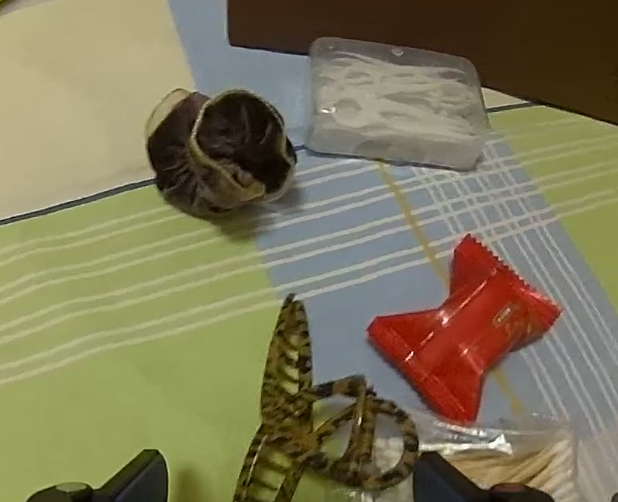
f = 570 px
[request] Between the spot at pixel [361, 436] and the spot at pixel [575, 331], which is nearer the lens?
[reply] The spot at pixel [361, 436]
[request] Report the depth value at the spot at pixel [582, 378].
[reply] 21.7 cm
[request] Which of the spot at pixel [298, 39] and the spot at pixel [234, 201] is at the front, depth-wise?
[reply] The spot at pixel [234, 201]
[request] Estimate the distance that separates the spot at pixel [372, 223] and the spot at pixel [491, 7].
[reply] 13.0 cm
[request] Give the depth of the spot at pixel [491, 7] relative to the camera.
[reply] 25.8 cm
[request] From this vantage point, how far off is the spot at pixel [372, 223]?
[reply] 24.8 cm
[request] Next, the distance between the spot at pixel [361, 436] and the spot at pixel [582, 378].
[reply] 11.2 cm
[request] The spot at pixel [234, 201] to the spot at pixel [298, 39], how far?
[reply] 12.9 cm
